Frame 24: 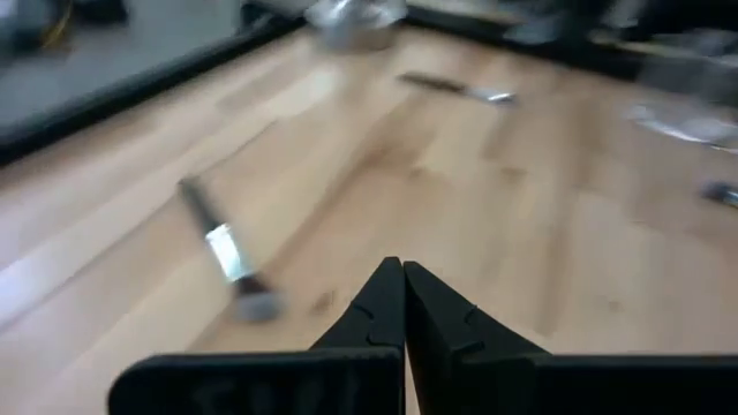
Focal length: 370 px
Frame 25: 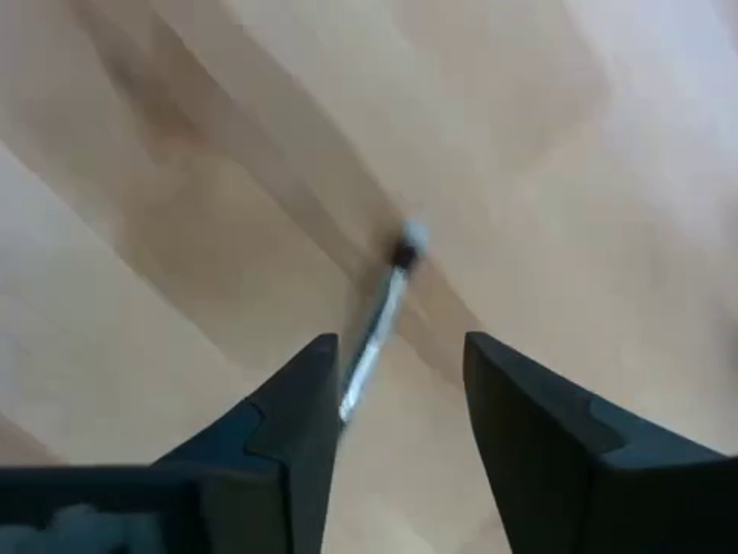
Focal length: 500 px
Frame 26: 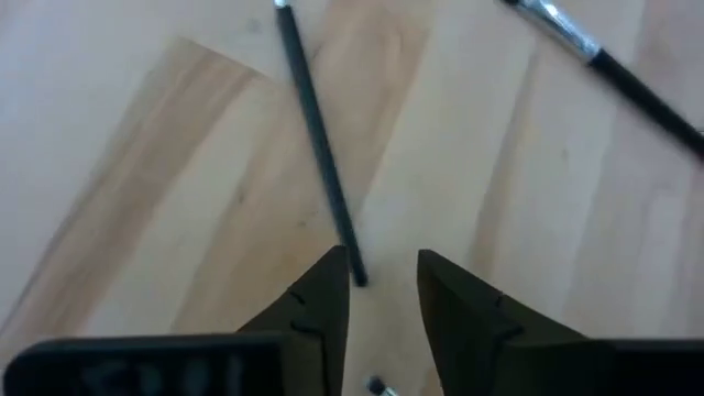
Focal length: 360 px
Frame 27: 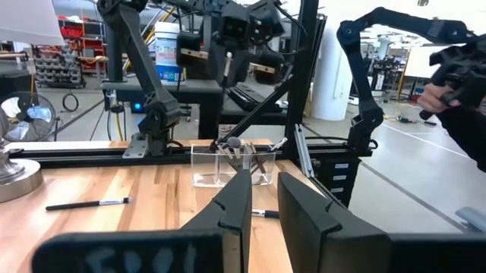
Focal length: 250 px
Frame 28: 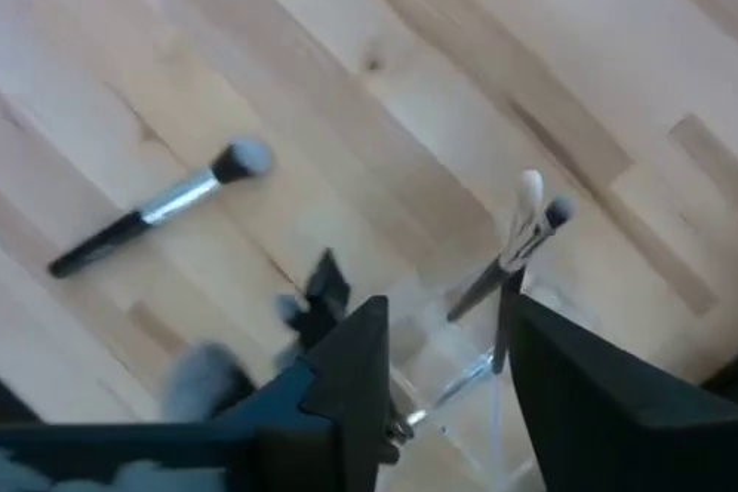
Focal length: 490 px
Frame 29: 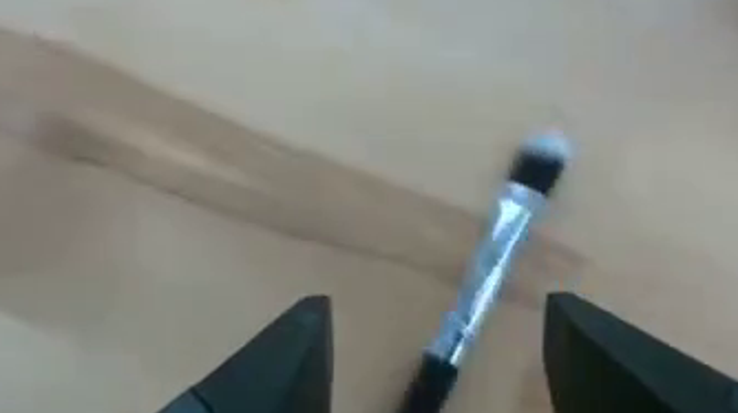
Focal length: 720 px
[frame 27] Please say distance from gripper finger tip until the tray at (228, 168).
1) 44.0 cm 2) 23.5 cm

1

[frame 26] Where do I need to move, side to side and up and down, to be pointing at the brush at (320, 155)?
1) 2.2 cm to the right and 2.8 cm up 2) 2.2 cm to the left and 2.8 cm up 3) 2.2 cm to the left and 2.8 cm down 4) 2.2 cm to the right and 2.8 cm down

2

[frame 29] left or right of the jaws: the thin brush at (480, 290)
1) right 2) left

1

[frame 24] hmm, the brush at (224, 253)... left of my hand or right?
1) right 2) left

2

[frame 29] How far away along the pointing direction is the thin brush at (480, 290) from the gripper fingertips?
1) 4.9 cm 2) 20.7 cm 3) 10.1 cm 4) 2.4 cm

1

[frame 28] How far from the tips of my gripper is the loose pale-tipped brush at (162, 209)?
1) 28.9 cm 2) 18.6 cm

2

